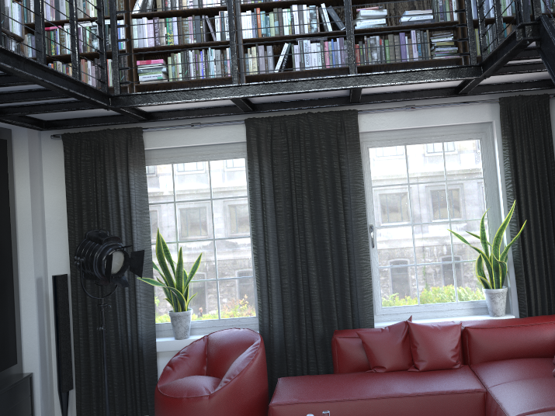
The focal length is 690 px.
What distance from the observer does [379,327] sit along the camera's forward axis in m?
5.65

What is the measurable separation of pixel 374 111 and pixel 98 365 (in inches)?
121

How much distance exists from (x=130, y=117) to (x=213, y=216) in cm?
109

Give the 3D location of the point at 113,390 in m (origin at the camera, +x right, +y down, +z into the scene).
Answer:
(-1.32, 1.47, 5.79)

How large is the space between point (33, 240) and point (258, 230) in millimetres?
1821

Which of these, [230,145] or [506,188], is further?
[230,145]

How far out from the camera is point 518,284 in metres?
5.52

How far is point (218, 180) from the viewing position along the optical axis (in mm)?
5954

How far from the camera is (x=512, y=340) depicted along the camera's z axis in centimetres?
518

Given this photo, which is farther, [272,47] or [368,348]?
[272,47]

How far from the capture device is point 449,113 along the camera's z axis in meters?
5.62

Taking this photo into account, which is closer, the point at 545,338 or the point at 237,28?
the point at 545,338

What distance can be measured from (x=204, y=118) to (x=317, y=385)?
93.0 inches

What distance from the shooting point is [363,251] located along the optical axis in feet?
18.4

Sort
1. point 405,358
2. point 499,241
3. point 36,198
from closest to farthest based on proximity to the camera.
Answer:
1. point 405,358
2. point 499,241
3. point 36,198

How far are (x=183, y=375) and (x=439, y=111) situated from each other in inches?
115

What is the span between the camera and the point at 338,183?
5579mm

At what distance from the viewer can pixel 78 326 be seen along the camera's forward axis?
585 centimetres

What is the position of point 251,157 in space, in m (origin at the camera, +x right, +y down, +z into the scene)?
(-0.22, -0.42, 5.70)

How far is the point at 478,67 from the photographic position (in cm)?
469

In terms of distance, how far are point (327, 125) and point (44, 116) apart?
2.30 meters

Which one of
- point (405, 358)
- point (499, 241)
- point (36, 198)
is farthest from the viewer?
point (36, 198)

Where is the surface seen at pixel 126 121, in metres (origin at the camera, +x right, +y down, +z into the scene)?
(-1.27, -0.73, 5.82)
